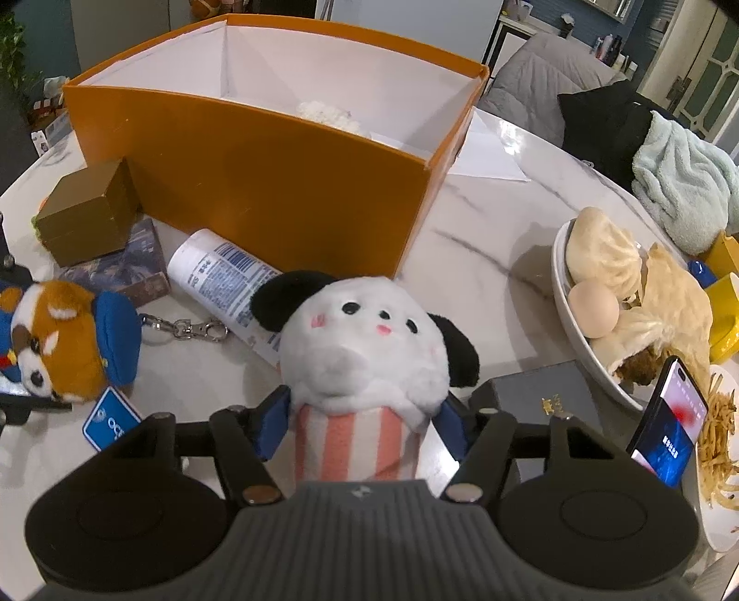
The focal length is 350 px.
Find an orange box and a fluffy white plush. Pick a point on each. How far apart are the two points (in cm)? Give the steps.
Orange box: at (198, 107), depth ≈ 13.3 cm
Fluffy white plush: at (345, 358), depth ≈ 11.8 cm
Difference in the image plane ≈ 13.8 cm
Depth difference = 13.3 - 11.8 = 1.5 cm
Total distance = √(difference in the image plane² + depth difference²) = √(13.8² + 1.5²) = 13.9 cm
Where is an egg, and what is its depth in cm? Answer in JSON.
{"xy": [594, 305], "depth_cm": 20.1}
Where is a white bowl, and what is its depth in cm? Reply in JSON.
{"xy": [583, 349], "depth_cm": 19.1}
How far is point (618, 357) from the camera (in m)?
0.188
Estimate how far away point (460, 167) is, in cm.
33.3
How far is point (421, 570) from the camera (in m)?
0.037
